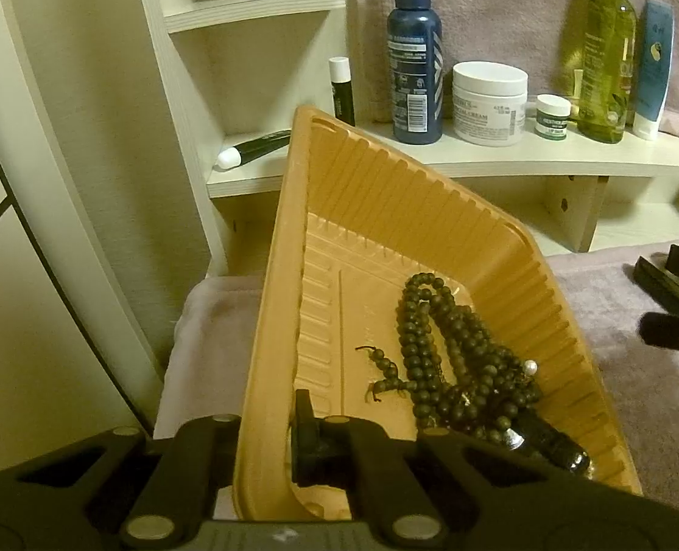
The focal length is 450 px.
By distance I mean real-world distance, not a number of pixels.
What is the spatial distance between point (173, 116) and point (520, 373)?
278mm

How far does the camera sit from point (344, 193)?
0.999 feet

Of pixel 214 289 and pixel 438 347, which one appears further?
pixel 214 289

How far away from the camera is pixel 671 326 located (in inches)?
11.89

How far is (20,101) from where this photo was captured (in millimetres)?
302

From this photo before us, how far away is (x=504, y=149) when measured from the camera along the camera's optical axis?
0.34 metres

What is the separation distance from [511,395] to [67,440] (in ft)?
1.48

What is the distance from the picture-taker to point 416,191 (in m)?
0.31

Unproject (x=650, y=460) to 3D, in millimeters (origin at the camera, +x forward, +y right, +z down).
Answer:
(223, 203, 114)

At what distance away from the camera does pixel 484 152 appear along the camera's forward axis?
33.4 centimetres

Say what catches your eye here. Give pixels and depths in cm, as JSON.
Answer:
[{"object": "orange plastic tray", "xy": [498, 242], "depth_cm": 34.0}, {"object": "green bottle", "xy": [603, 47], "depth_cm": 29.9}, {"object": "cream shelf", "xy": [478, 157], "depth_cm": 32.7}, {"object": "blue spray bottle", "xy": [414, 47], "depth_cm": 29.6}, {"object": "white jar", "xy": [489, 103], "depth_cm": 31.7}]

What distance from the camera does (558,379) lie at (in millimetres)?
246

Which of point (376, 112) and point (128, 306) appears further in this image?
point (128, 306)

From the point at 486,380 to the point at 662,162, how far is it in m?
0.28

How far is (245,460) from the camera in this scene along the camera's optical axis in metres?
0.09

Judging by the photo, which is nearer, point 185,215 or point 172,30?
point 172,30

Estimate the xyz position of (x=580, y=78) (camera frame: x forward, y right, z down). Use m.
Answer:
(0.345, 0.223, -0.177)

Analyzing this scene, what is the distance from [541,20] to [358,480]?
0.39 m
